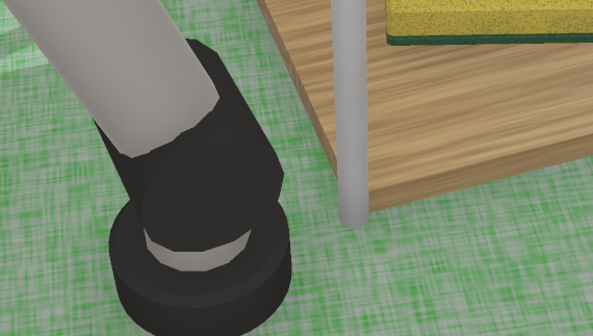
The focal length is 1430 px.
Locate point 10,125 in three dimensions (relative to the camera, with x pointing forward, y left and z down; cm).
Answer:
(76.8, 15.5, -2.3)

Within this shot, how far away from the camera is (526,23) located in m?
0.76

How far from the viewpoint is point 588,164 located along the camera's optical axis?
72.9 centimetres

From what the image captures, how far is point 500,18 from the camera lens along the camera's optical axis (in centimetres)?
75.6

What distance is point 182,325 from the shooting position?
647 mm

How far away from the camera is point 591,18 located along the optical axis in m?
0.75

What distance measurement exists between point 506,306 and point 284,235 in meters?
0.11

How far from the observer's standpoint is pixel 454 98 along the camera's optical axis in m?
0.74

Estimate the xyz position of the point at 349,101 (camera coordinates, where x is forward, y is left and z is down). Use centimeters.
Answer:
(64.4, -2.4, -3.0)

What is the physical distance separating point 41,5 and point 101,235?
0.22m

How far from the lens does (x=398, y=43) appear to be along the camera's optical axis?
77.1 centimetres

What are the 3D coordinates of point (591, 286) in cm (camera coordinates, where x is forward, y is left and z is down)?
(67.5, -13.8, 5.6)

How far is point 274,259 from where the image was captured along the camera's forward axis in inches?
25.64

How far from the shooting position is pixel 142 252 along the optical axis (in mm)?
656
